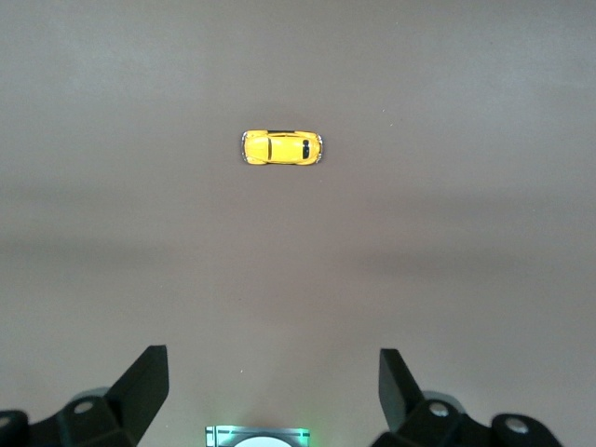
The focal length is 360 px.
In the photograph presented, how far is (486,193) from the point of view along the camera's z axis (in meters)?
0.543

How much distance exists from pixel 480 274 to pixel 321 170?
31.1 centimetres

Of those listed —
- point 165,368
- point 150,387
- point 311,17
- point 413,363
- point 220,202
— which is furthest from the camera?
point 413,363

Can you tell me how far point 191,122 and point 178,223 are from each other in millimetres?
153

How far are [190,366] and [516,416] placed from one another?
0.623 metres

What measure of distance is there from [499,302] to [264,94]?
0.502 meters

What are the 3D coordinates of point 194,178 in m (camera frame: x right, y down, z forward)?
(-0.158, -0.069, 0.534)

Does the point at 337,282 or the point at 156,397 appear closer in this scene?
the point at 156,397

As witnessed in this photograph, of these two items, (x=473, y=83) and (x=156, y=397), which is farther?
(x=473, y=83)

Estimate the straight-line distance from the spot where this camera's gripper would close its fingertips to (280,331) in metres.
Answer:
0.465

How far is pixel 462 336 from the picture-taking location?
0.617 meters

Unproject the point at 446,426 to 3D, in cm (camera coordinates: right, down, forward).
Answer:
(4.0, 5.5, 9.8)

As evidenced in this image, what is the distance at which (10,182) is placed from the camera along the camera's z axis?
533 millimetres

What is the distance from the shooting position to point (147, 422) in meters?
0.131

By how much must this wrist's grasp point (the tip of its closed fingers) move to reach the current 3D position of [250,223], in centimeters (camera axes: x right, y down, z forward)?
(-6.5, -6.3, 39.2)

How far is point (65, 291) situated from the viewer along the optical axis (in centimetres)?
58.7

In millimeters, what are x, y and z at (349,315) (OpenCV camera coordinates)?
(83, 151, 604)

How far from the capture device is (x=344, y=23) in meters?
0.474

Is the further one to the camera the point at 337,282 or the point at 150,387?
the point at 337,282

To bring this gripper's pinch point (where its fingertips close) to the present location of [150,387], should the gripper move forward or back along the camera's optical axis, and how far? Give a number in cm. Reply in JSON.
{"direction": "back", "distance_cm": 3.0}

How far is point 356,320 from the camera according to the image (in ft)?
1.993

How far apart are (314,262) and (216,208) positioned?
0.571 feet

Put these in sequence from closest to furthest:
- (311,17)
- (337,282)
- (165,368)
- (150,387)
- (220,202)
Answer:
(150,387) → (165,368) → (311,17) → (220,202) → (337,282)

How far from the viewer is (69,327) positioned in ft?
1.993

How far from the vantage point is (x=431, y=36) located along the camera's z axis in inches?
18.87

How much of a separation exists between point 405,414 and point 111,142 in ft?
1.765

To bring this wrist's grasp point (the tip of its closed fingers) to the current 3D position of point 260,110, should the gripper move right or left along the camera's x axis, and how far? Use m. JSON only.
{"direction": "left", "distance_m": 0.046}
